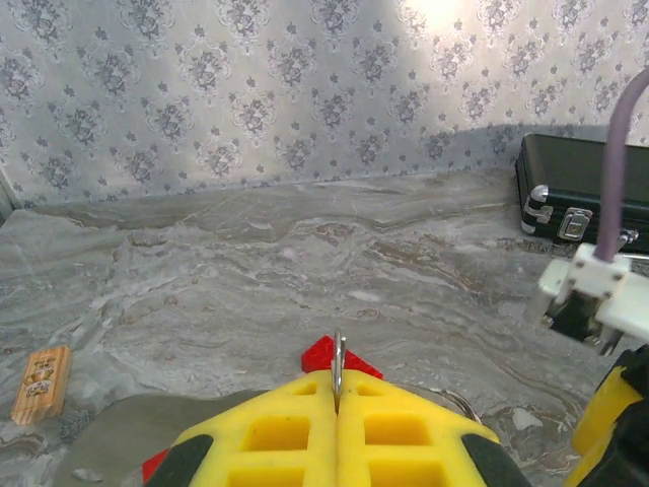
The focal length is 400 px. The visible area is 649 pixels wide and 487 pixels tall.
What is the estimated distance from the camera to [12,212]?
1.785 ft

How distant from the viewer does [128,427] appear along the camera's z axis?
0.300 m

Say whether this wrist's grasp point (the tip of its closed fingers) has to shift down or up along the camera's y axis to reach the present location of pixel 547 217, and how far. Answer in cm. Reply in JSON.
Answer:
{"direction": "up", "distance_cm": 6.7}

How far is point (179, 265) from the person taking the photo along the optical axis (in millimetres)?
457

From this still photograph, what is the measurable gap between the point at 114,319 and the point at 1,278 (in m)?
0.162

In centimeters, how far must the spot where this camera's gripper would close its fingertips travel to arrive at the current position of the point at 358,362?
24.3

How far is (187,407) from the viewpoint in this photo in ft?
1.030

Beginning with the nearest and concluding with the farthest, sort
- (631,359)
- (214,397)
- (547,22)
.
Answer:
(631,359), (214,397), (547,22)

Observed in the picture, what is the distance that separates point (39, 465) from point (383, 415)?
12.83 inches

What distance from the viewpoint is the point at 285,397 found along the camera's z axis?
0.252 feet

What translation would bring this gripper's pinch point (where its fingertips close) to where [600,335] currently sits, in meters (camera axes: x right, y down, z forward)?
(0.120, 0.006, 0.083)

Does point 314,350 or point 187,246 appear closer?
point 314,350

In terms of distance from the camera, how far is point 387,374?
34.1cm

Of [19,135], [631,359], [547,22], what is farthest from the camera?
[547,22]

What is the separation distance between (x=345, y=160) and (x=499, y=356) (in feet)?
1.271

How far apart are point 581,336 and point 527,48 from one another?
21.89 inches

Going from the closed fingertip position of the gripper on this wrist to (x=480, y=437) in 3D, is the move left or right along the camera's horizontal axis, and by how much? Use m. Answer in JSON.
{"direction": "right", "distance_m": 0.022}

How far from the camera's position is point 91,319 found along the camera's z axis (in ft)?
1.279

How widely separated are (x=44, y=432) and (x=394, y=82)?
0.566 m

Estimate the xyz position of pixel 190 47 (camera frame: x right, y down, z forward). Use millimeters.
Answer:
(-179, -253, 508)

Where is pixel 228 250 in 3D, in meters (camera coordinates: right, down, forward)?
(-0.121, 0.007, 0.480)

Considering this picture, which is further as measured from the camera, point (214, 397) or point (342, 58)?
point (342, 58)

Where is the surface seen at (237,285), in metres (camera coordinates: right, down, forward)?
(-0.099, 0.045, 0.430)

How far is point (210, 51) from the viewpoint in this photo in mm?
515

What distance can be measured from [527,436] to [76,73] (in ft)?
2.064

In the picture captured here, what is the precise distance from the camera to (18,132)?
528 millimetres

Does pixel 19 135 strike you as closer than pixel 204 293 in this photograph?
No
